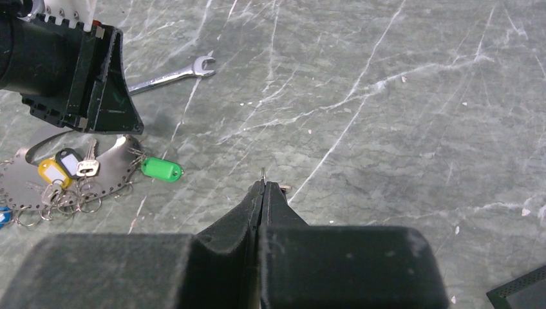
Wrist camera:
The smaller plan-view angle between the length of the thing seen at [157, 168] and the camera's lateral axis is 16 degrees.
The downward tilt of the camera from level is 70 degrees.
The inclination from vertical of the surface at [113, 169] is 88 degrees.
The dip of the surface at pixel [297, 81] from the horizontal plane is 0 degrees.
